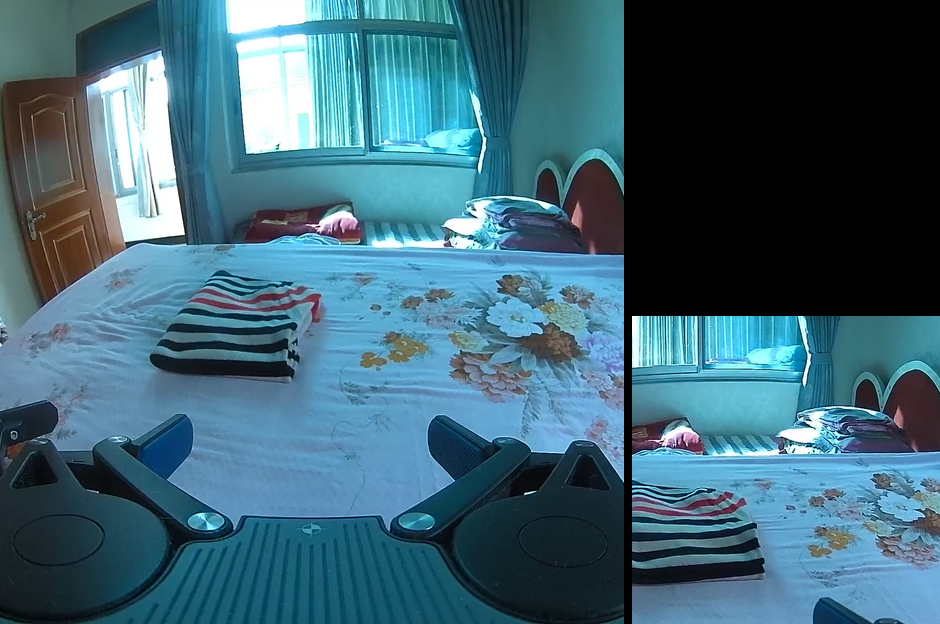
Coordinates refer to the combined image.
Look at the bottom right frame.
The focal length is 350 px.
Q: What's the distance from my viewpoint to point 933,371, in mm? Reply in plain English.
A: Looking through the camera, point 933,371 is about 1763 mm away.
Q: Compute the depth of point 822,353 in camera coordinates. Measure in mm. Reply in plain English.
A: The camera sees point 822,353 at a depth of 2369 mm.
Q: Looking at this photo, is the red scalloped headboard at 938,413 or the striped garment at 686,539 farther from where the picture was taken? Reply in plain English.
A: Depth comparison of the red scalloped headboard at 938,413 and the striped garment at 686,539: the farther is the red scalloped headboard.
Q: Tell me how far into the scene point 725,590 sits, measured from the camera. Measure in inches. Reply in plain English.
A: The range from the camera to point 725,590 is 17.5 in.
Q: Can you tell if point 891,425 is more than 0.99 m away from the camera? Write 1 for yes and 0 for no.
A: 1
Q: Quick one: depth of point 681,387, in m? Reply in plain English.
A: From where the picture was taken, point 681,387 is about 2.186 m away.
